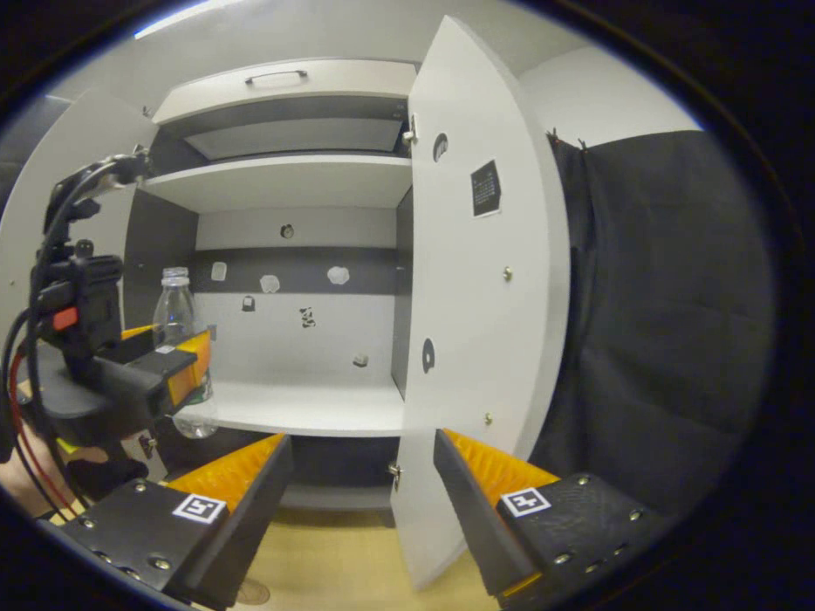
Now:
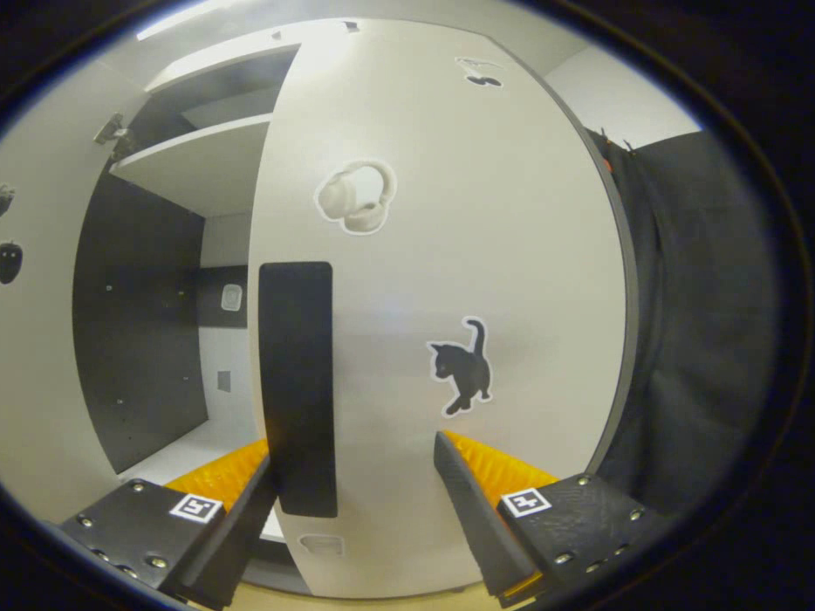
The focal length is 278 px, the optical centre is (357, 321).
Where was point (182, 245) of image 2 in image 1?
[185, 234]
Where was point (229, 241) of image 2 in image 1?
[218, 231]
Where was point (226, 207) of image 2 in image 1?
[216, 207]
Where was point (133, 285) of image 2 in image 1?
[155, 264]
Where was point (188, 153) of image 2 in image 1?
[194, 179]
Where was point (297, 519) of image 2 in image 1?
[252, 387]
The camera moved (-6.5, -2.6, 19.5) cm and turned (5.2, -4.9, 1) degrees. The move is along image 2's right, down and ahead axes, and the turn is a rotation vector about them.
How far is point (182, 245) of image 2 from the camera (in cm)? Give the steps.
Same point in image 1: (185, 234)
Lens distortion: too large to triangulate
Depth ≈ 37.2 cm
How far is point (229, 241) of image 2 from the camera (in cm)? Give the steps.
Same point in image 1: (218, 231)
Lens distortion: too large to triangulate
Depth ≈ 42.5 cm
